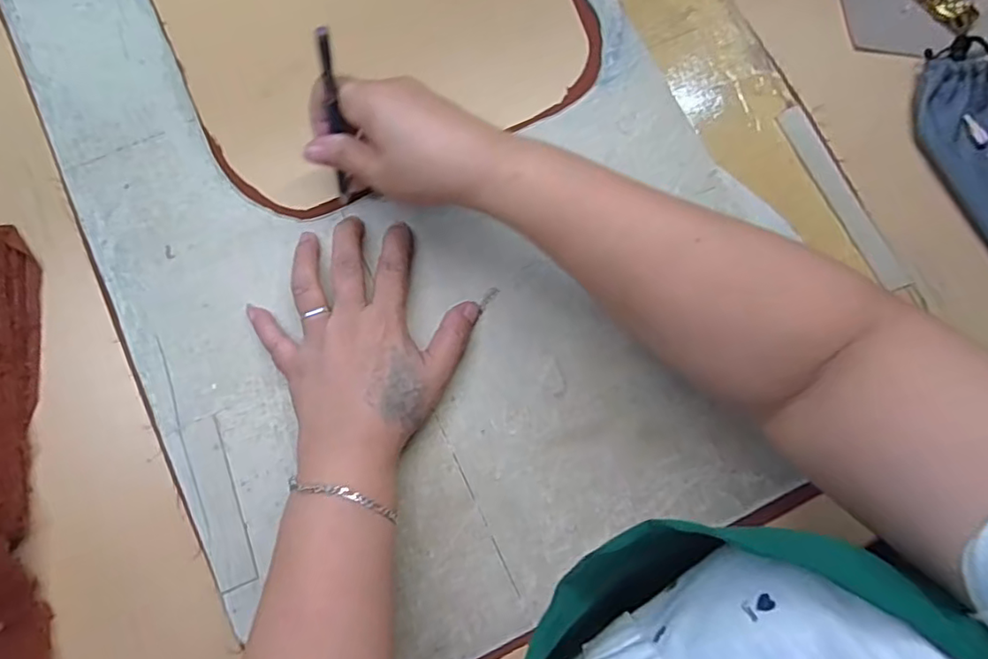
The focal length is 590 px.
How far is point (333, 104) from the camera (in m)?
0.323
